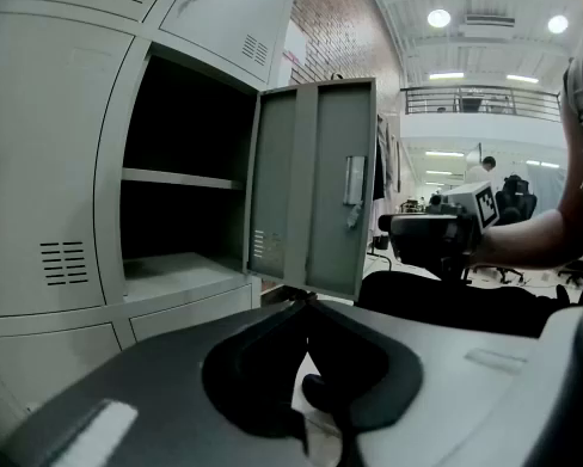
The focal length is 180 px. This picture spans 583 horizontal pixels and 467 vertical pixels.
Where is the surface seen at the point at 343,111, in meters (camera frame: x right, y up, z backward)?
(0.098, 0.241, -0.299)

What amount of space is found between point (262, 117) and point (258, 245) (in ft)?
1.000

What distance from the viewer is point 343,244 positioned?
33.8 cm

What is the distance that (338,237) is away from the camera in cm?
34.1

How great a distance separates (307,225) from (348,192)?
0.104 metres

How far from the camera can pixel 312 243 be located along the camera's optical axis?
14.44 inches

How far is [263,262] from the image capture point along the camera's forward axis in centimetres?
42.5

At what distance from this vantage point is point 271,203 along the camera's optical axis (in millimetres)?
394

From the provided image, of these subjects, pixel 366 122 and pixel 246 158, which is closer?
pixel 366 122

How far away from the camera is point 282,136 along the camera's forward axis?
36.2 centimetres

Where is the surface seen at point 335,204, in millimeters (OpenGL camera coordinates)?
(83, 55, -335)

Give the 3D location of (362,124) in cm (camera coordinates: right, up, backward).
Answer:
(13.1, 20.6, -28.7)

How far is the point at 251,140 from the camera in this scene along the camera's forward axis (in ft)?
1.282

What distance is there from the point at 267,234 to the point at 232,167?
223mm

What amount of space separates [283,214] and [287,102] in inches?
9.99

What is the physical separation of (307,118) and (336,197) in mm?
177

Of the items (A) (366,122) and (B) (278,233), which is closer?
(A) (366,122)

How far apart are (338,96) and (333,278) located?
0.378 metres

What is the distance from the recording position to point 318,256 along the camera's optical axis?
0.366 metres

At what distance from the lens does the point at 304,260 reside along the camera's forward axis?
37.6cm

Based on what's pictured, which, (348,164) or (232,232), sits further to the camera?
(232,232)
